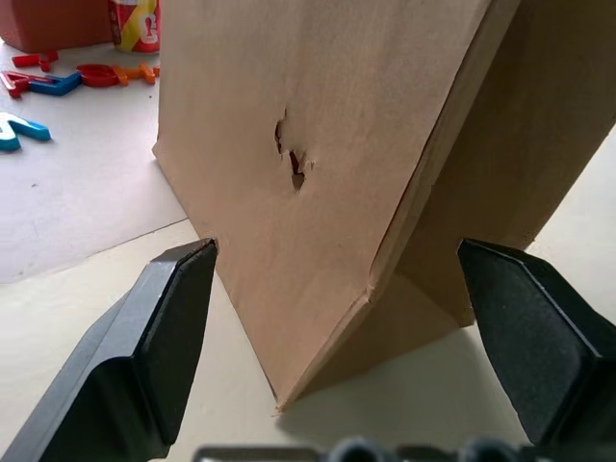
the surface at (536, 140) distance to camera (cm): 10.8
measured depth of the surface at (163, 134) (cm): 24.4
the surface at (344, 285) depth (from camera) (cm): 10.1
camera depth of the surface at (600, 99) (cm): 10.7
